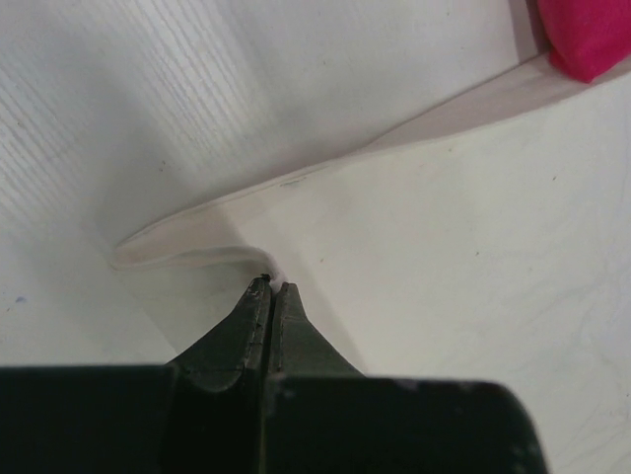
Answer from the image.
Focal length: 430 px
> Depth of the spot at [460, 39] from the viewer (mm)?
211 millimeters
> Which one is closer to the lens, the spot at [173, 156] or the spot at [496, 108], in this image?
The spot at [173, 156]
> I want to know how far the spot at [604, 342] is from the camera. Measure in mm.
375 millimeters
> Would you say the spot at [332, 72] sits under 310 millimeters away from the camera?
Yes
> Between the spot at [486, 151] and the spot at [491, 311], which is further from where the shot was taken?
The spot at [491, 311]
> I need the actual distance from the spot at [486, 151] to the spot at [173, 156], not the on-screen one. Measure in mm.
169 millimeters
